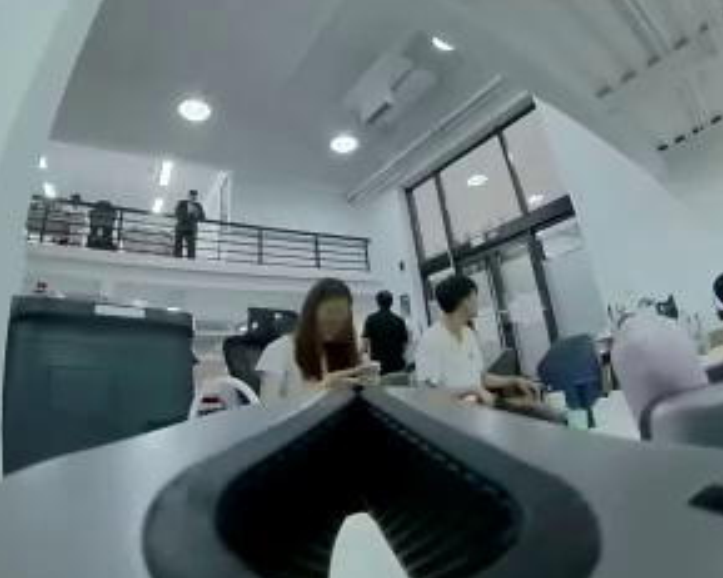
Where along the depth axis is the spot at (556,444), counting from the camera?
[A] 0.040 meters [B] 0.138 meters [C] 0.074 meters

[C]

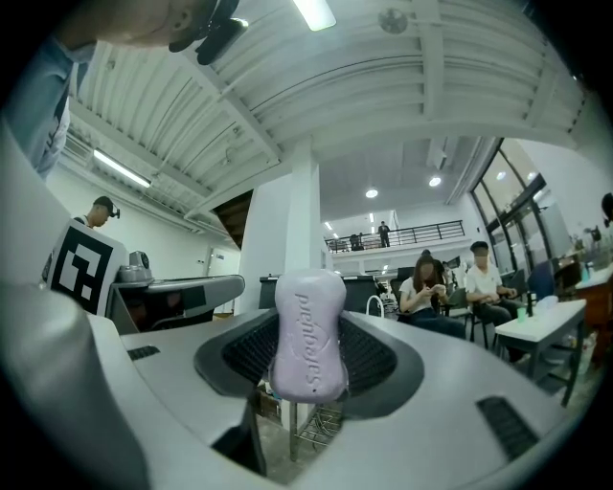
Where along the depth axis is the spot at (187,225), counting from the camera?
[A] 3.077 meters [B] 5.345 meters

[A]

